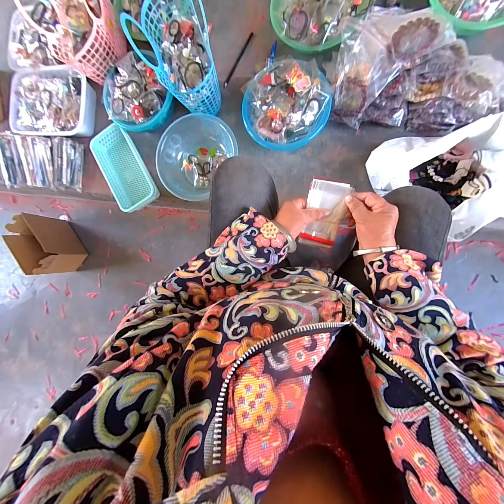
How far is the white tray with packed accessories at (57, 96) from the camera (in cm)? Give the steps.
Endpoints: (9, 101), (96, 101)
Actual size ≈ 28.6 cm
Size in the image = 96 - 9 = 87 px
Focal length ≈ 220 px
Distance = focal length · actual size / size in the image = 220 · 28.6 / 87 = 72.3 cm
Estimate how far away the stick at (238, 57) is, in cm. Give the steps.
Endpoints: (253, 32), (223, 88)
Actual size ≈ 19.2 cm
Size in the image = √((253 - 223)² + (88 - 32)²) = 64 px
Distance = focal length · actual size / size in the image = 220 · 19.2 / 64 = 66.0 cm
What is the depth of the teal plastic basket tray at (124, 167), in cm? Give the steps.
Endpoints: (103, 130), (143, 207)
Actual size ≈ 28.1 cm
Size in the image = √((143 - 103)² + (207 - 130)²) = 87 px
Distance = focal length · actual size / size in the image = 220 · 28.1 / 87 = 71.1 cm
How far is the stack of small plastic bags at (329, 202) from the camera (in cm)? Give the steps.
Endpoints: (332, 180), (319, 246)
Actual size ≈ 12.2 cm
Size in the image = √((332 - 319)² + (246 - 180)²) = 67 px
Distance = focal length · actual size / size in the image = 220 · 12.2 / 67 = 40.1 cm
